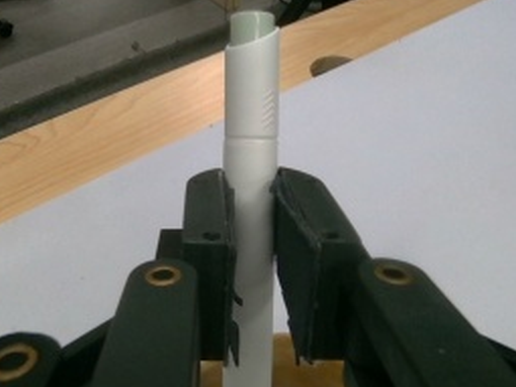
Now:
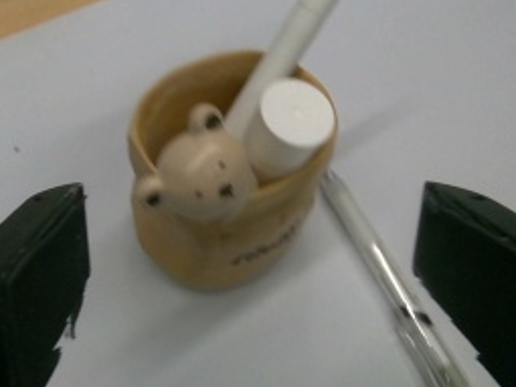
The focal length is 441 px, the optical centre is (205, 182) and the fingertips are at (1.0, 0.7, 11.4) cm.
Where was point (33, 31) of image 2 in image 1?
[15, 221]
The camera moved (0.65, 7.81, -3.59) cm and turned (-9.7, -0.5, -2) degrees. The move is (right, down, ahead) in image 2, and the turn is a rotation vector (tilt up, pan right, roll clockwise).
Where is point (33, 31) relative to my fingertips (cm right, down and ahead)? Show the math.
Same point in image 1: (15, 221)
Lens distortion: small
Without the rotation = (15, 221) rotated by (9.7, 0.5, 2) degrees = (19, 140)
Parallax in y = 140 - 31 = 109 px
Pixels from centre = 140 - 182 = -42 px
Depth = (focal length * move down - pixels from centre * move ahead) / parallax = (441 * 7.81 - (-42) * (-3.59)) / 109 = (3444.21 - 150.78) / 109 = 3293.43 / 109 = 30.2 cm
Right of the camera = (x - centre x) * depth / focal length = (33 - 205) * 30.2 / 441 = -11.8 cm
Down from the camera = (y - centre y) * depth / focal length = (31 - 182) * 30.2 / 441 = -10.3 cm
Offset = (right, down, depth) - fingertips = (-11.8, -10.3, 30.2) - (1.0, 0.7, 11.4) = (-12.8, -11.0, 18.8) cm
Between the fingers? no
